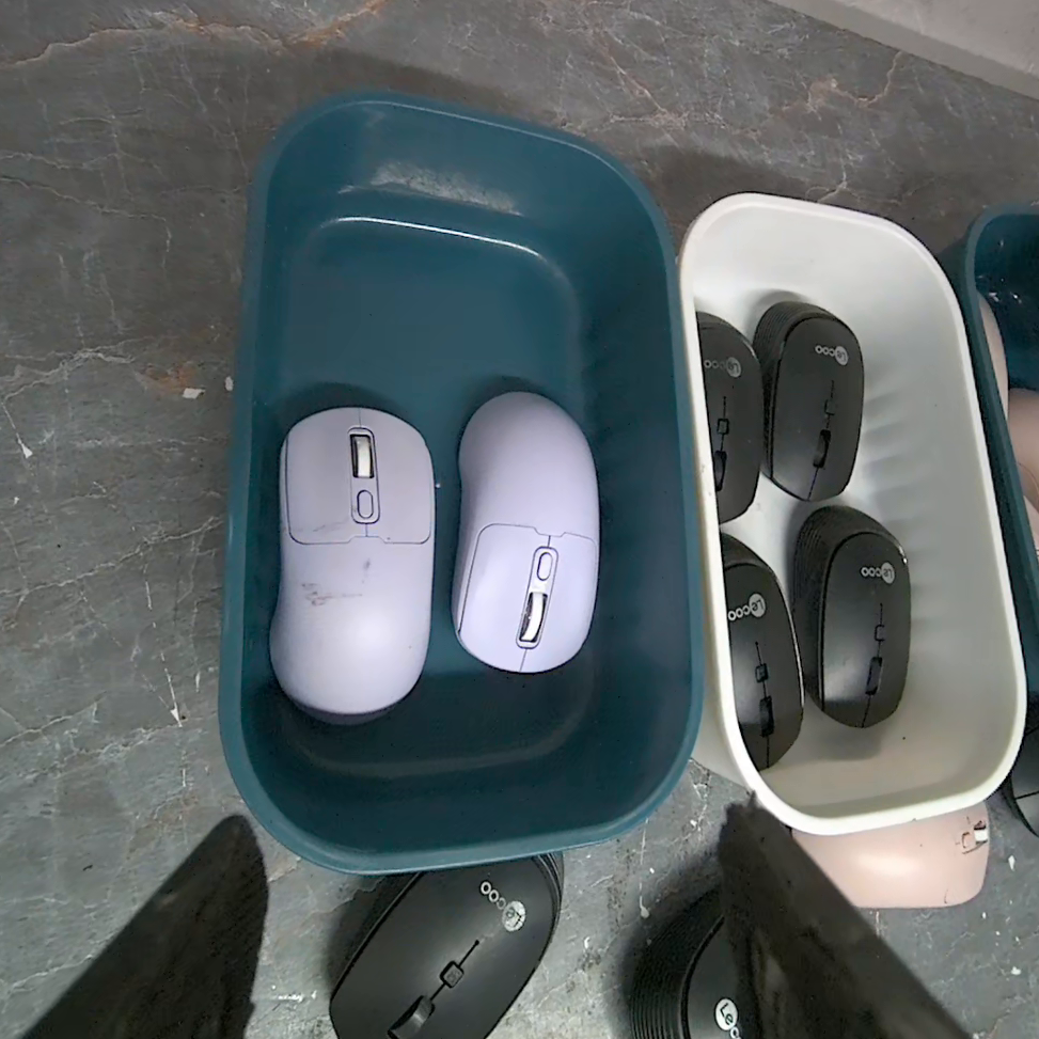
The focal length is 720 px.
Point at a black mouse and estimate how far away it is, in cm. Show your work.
Location: (458, 929)
Edge pixels: (365, 922), (518, 994)
Size in the image = sqrt((518 - 365)**2 + (994 - 922)**2) = 169 px
Real size ~ 6.0 cm
Depth = focal length * real size / size in the image = 720 * 6.0 / 169 = 25.6 cm
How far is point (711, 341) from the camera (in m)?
0.331
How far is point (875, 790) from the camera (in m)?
0.299
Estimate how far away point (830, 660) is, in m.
0.332
